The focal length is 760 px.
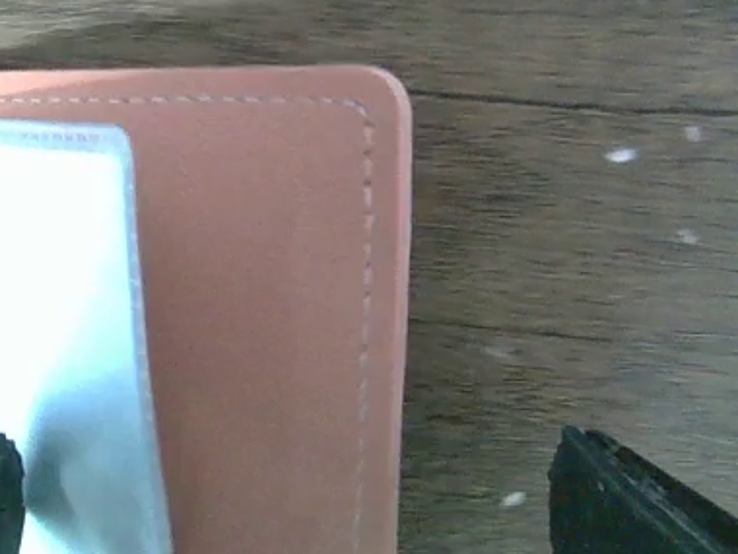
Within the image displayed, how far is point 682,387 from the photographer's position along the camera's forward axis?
10.8 cm

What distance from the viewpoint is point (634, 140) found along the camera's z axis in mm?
101

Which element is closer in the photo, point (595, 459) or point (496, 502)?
point (595, 459)

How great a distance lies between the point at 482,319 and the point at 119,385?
0.160 ft

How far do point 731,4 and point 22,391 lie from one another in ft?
0.337

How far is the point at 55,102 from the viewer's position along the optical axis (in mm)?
92

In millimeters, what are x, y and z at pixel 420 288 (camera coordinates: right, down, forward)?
(7, 1, 106)

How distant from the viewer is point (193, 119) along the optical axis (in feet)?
0.302

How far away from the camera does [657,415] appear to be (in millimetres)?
109

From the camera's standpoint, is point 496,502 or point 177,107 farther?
point 496,502

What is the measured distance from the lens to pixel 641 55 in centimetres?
9.9

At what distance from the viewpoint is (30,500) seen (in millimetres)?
99

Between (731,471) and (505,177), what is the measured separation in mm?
50

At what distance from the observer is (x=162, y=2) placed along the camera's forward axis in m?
0.098

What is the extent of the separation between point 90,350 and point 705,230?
0.262ft

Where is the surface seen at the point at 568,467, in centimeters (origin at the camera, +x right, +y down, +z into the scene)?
(2.4, 2.3, 9.7)

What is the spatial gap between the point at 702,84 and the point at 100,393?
0.279 feet

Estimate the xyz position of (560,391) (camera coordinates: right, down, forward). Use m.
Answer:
(0.026, 0.015, 0.109)

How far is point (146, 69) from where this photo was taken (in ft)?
0.298
